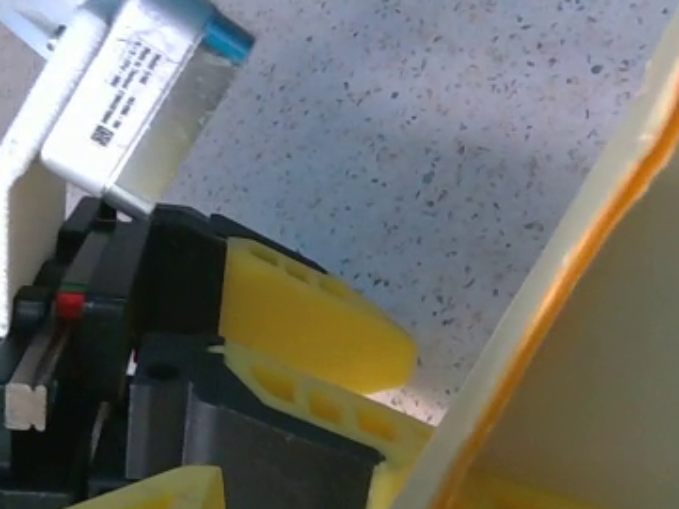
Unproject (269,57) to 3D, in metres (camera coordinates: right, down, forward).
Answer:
(-0.031, -0.087, 0.323)

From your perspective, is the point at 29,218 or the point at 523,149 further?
the point at 523,149

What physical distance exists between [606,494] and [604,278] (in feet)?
0.082

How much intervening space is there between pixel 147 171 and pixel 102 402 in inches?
2.03

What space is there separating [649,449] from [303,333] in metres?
0.129

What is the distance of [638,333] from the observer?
3.34 inches

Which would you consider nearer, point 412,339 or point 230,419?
point 230,419

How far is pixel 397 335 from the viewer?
212 millimetres

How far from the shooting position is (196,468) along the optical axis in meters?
0.088

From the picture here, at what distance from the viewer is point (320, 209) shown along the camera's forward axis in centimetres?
27.9

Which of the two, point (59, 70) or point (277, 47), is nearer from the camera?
point (59, 70)

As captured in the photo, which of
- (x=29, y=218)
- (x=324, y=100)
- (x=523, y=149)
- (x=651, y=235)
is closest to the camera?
(x=651, y=235)

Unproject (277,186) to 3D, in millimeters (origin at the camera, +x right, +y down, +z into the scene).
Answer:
(-25, -27, 297)

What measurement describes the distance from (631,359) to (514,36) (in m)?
0.184

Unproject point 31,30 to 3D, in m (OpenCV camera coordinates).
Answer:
(-0.066, -0.048, 0.153)

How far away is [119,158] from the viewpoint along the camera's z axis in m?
0.128

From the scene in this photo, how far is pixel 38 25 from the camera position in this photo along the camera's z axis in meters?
0.152

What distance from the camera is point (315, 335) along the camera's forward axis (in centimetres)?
20.7

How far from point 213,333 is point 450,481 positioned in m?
0.137

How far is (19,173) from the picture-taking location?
0.130m

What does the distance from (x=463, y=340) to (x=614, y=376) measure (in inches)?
5.59

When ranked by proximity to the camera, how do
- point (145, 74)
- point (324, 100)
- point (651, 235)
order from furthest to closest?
point (324, 100) → point (145, 74) → point (651, 235)

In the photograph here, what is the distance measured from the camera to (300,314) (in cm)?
20.5
